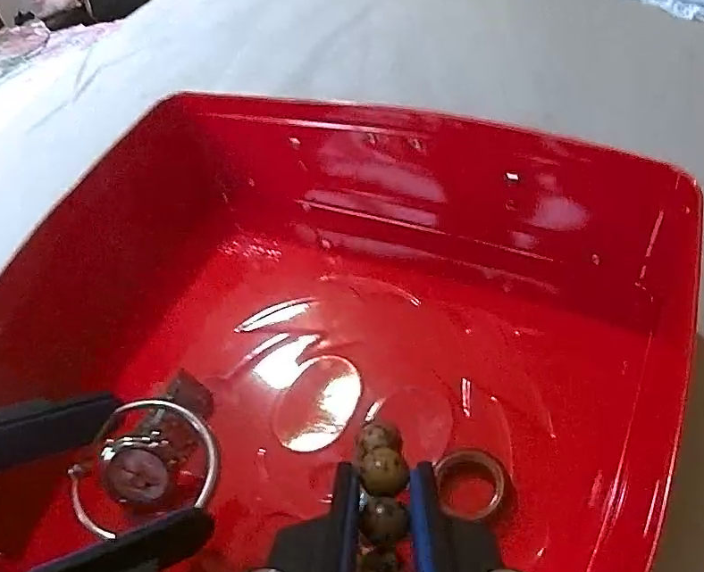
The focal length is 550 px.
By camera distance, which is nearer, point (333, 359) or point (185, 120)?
point (333, 359)

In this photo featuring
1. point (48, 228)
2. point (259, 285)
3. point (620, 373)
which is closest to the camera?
point (620, 373)

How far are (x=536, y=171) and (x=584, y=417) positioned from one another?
95 mm

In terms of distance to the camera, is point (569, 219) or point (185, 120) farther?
point (185, 120)

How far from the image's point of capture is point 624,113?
296mm

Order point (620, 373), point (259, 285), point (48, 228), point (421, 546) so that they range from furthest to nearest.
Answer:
point (259, 285)
point (48, 228)
point (620, 373)
point (421, 546)

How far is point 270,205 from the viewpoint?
0.928ft

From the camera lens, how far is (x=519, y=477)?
0.581 feet

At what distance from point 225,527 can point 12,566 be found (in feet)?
0.35

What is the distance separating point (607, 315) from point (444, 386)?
75 millimetres

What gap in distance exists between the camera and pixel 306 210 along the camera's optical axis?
27.4 centimetres

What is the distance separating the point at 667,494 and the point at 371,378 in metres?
0.13

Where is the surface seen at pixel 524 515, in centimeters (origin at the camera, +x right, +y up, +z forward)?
(5.8, -7.7, 16.8)

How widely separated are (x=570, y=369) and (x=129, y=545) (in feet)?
0.55

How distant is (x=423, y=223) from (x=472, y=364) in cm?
7.1

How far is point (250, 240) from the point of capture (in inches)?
10.94

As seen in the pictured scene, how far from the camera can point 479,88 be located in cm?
33.0

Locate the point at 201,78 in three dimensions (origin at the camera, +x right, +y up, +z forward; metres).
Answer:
(-0.122, 0.169, 0.410)

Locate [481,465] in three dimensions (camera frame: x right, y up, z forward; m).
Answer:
(0.045, -0.061, 0.178)

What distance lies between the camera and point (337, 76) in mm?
367

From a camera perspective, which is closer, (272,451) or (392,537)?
(392,537)

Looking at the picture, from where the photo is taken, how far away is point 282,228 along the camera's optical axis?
0.28 meters

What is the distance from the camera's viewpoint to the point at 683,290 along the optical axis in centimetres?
15.0
